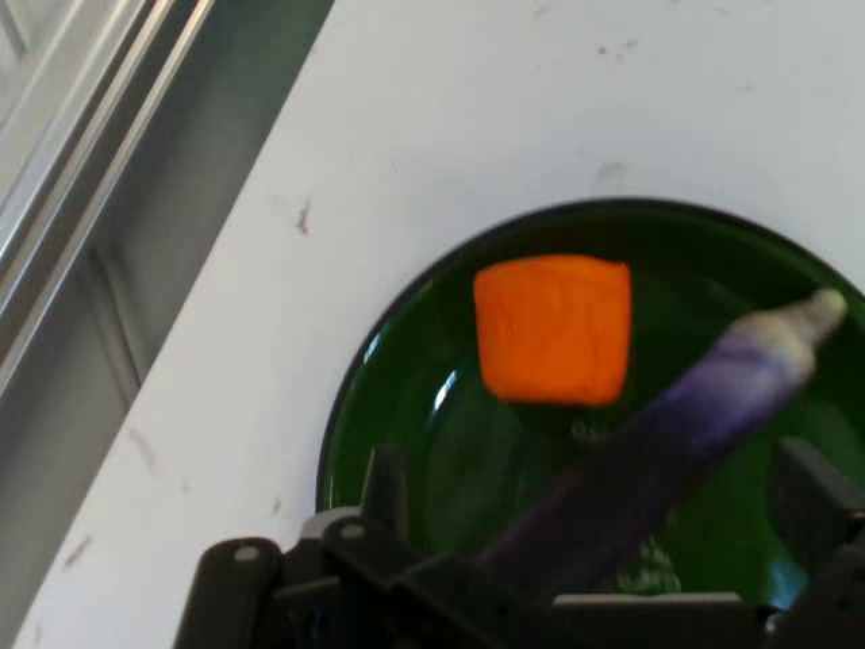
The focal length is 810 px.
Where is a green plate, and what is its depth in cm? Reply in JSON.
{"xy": [391, 406], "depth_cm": 34.3}
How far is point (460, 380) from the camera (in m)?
0.348
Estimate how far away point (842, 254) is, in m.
0.324
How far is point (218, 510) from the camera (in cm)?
36.5
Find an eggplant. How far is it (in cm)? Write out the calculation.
Location: (675, 434)
Opposite edges: (640, 410), (698, 470)
Span in the image = √((698 - 640)² + (470 - 410)²) = 83 px
True span ≈ 2.8 cm
Depth = focal length × true span / span in the image = 810 × 2.8 / 83 = 27.3 cm
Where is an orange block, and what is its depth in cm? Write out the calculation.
Location: (554, 330)
Opposite edges: (476, 330), (630, 330)
Span in the image = 630 - 476 = 154 px
True span ≈ 5.6 cm
Depth = focal length × true span / span in the image = 810 × 5.6 / 154 = 29.5 cm
